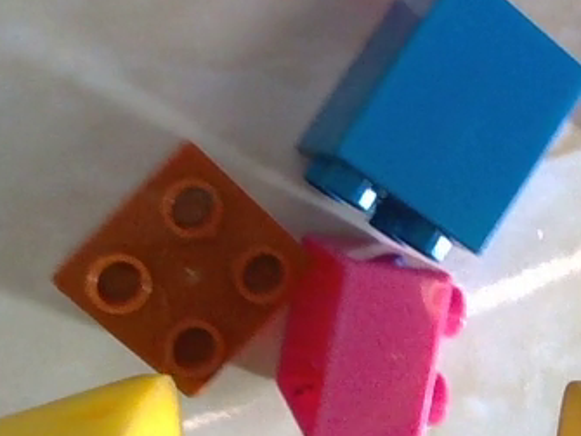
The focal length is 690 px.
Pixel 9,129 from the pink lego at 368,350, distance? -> 7.5 centimetres
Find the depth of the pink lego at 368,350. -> 11.3 centimetres
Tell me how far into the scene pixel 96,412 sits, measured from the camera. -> 8.4 centimetres
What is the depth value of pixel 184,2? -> 13.0 centimetres
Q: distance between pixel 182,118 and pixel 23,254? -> 3.8 centimetres
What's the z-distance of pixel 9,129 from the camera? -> 12.7 centimetres
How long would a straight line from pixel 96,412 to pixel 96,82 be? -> 6.7 centimetres
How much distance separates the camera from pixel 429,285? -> 11.3 centimetres
